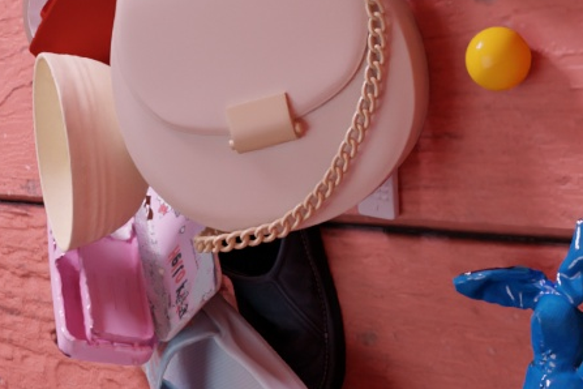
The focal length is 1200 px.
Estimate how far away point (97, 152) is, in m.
0.871
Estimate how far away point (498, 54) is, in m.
0.725
